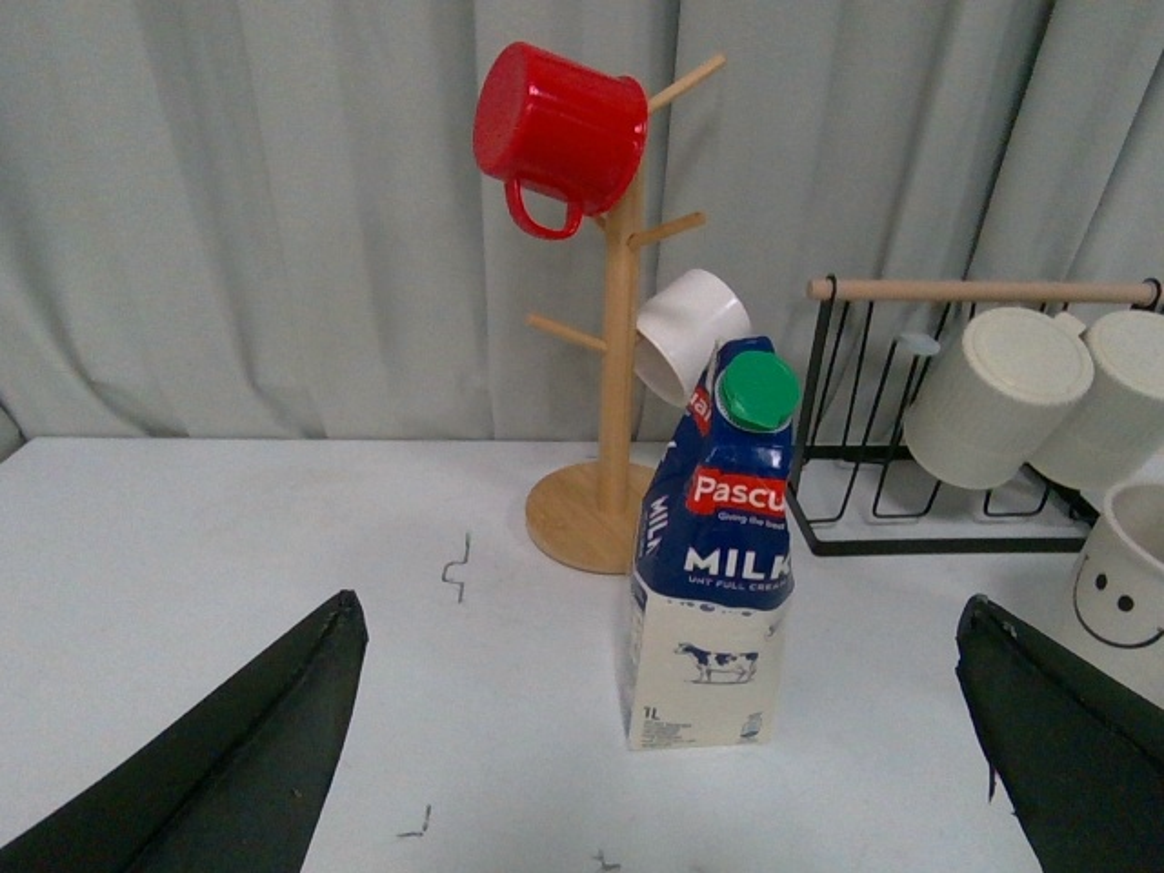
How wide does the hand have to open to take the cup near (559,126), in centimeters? 8.9 cm
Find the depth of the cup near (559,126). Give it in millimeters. About 352 mm from the camera.
